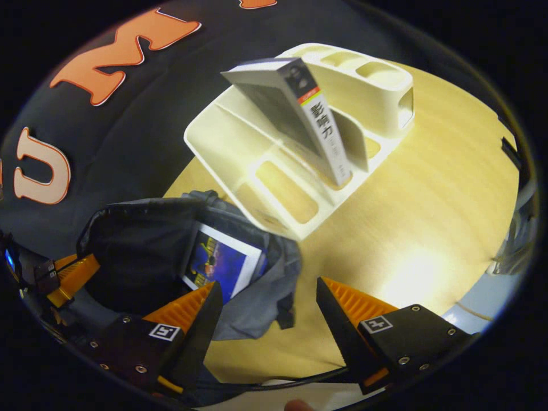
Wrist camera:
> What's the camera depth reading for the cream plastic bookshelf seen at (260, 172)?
0.396 m, roughly.
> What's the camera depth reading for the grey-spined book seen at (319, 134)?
0.175 m, roughly.
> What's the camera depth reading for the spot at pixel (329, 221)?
0.286 m, roughly.
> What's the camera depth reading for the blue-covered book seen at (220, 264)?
0.318 m, roughly.
